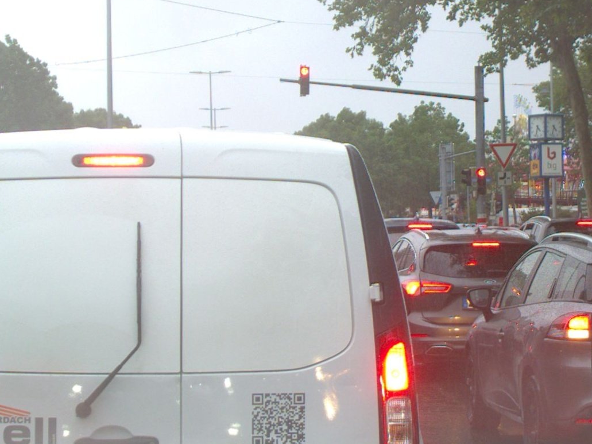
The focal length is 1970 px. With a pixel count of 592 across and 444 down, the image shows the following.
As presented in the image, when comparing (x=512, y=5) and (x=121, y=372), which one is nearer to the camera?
(x=121, y=372)

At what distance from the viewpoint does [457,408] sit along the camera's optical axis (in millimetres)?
5536

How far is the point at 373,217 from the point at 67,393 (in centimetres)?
99

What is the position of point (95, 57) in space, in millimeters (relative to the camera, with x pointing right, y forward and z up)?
(-562, 5493, 458)

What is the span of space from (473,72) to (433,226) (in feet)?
128

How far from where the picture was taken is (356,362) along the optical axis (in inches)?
217

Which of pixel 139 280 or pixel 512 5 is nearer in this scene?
pixel 139 280

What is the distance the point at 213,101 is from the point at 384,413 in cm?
100

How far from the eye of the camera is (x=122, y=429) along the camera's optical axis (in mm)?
5488

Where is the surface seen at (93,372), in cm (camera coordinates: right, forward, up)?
(-57, 547, -42)

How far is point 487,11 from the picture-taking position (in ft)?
182

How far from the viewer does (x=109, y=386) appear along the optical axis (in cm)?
546

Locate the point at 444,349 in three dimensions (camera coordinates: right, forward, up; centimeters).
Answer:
(42, 559, -36)

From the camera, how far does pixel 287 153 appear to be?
5.63 m

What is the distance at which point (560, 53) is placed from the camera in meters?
47.6

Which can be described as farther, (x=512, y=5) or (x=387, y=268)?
(x=512, y=5)

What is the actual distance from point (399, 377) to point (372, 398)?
105mm

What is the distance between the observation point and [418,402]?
6.25 metres

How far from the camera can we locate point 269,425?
18.0 feet

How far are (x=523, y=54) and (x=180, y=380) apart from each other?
48358 millimetres

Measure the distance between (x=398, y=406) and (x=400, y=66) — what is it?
47.0 metres
